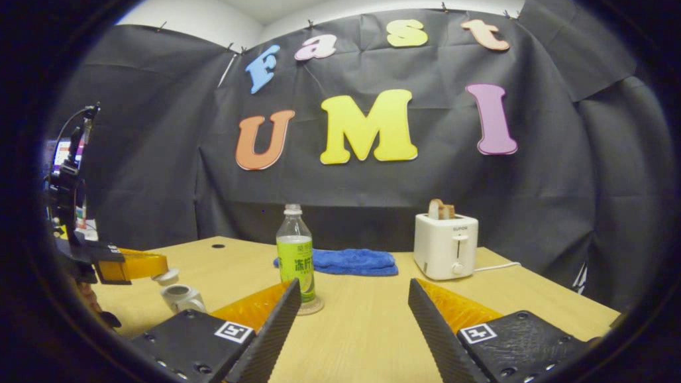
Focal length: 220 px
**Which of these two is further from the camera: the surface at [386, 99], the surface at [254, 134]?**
The surface at [254, 134].

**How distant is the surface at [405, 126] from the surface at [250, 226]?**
They're about 79.9 cm apart.

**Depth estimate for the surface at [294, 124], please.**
It's roughly 86.5 cm from the lens.

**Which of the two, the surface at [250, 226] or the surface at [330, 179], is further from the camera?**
The farther one is the surface at [250, 226].

